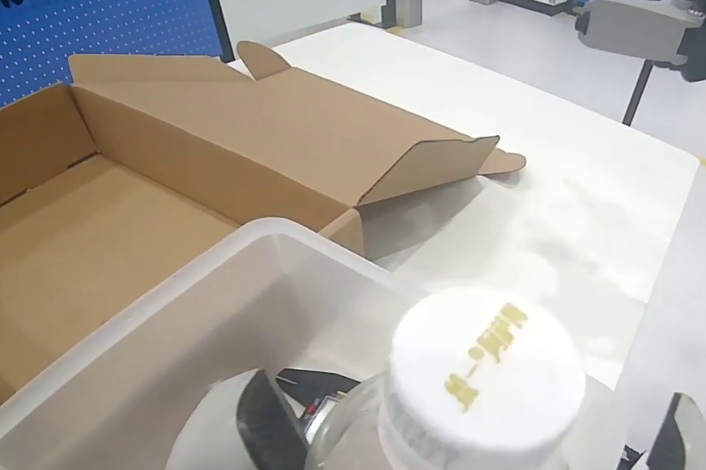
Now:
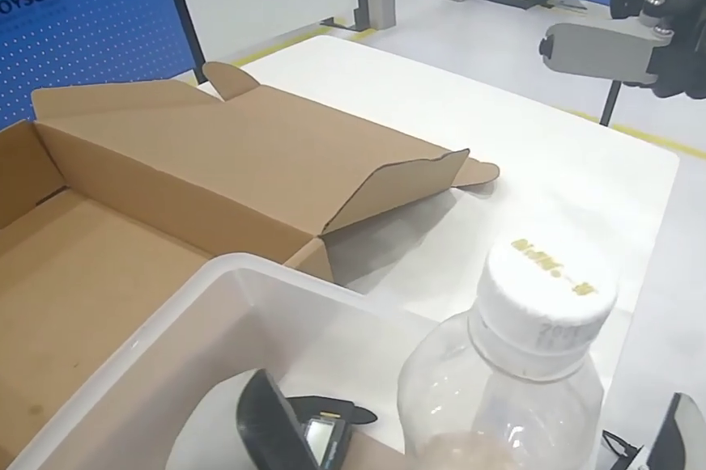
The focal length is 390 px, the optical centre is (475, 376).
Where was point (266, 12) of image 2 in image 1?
[294, 3]
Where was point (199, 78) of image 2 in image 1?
[228, 61]
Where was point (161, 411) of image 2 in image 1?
[192, 360]
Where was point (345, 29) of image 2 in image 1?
[371, 25]
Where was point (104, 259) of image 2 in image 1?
[133, 222]
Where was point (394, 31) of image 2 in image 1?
[421, 29]
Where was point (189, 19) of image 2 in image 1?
[217, 5]
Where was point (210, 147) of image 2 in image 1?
[244, 119]
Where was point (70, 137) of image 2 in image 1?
[108, 101]
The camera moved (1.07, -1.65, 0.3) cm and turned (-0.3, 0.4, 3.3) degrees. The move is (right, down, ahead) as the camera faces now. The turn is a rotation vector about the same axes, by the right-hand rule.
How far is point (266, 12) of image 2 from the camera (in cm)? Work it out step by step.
Match in image 1: (294, 3)
Lens distortion: too large to triangulate
Depth by eye ≈ 217.5 cm
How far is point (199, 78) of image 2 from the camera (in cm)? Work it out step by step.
Match in image 1: (228, 61)
Lens distortion: too large to triangulate
Depth by eye ≈ 205.0 cm
